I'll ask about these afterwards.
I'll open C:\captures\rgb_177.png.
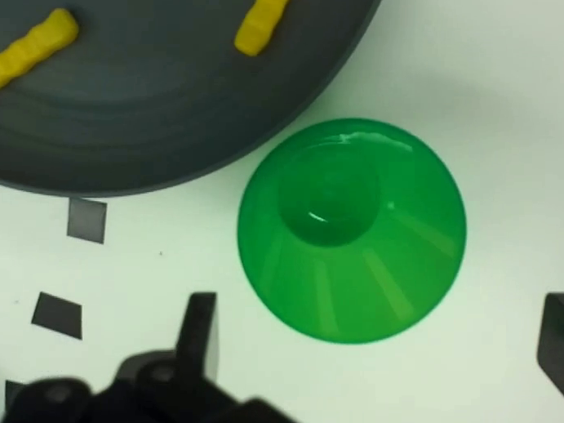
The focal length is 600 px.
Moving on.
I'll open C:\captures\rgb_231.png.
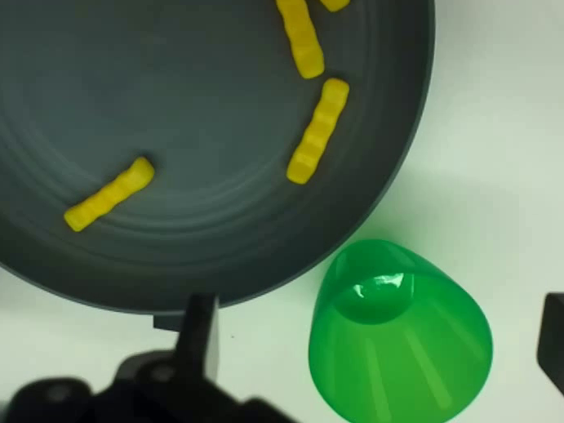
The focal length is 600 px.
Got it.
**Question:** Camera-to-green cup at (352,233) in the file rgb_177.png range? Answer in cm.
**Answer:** I'd estimate 26.7 cm.

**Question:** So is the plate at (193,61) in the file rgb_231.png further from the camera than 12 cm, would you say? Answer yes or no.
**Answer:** yes

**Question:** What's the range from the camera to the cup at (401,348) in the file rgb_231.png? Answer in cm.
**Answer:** The cup at (401,348) in the file rgb_231.png sits about 29.9 cm away.

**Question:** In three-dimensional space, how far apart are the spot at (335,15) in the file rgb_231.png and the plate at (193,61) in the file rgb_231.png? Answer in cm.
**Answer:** Straight line: 6.9 cm.

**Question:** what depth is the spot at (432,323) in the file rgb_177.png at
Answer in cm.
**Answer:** It's about 28.9 cm away.

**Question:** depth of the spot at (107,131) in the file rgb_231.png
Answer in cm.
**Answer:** Approximately 29.5 cm.

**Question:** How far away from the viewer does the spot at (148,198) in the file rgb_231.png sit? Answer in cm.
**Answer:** It's about 30.4 cm away.

